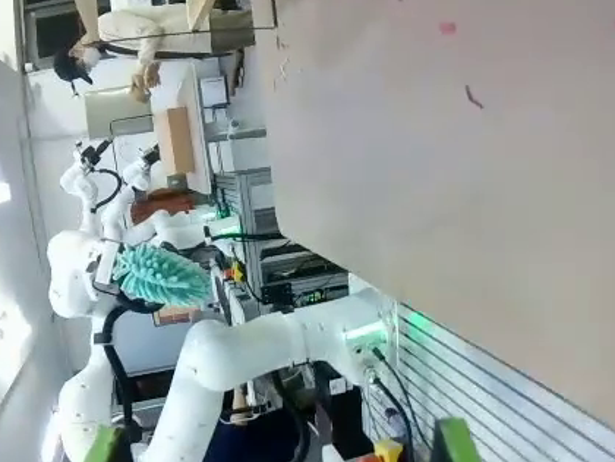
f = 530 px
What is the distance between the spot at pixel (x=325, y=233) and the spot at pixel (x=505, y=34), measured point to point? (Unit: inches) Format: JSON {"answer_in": 21.2}
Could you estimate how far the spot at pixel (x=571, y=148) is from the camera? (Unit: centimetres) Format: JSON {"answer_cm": 33.7}
